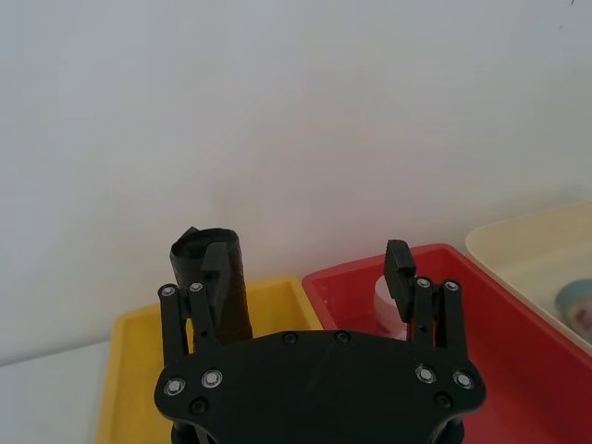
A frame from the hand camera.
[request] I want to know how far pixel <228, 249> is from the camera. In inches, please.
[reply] Looks like 10.0 in.
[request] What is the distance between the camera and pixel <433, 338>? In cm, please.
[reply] About 13.5 cm.
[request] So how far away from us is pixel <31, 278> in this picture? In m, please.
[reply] Its depth is about 0.372 m.
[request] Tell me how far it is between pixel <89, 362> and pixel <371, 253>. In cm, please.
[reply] approx 35.1 cm
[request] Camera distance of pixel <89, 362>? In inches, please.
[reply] I'd estimate 15.7 in.
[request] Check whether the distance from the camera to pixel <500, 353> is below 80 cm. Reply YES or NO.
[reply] YES
